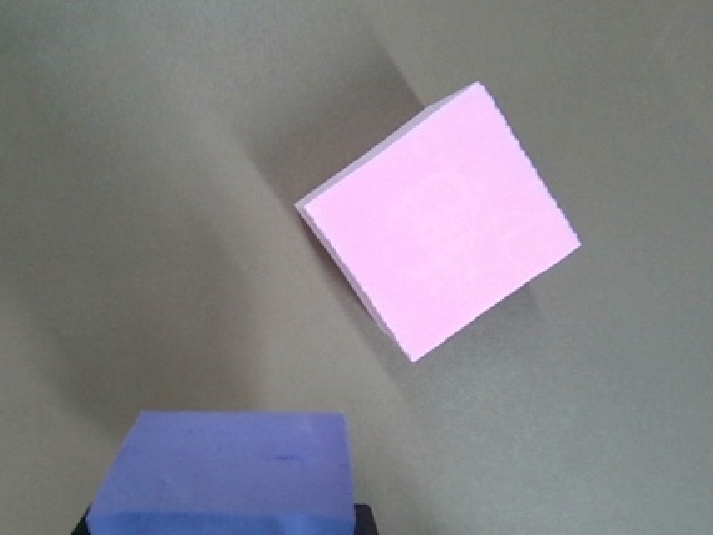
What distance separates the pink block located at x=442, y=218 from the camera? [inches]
7.6
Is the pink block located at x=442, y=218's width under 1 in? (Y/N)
N
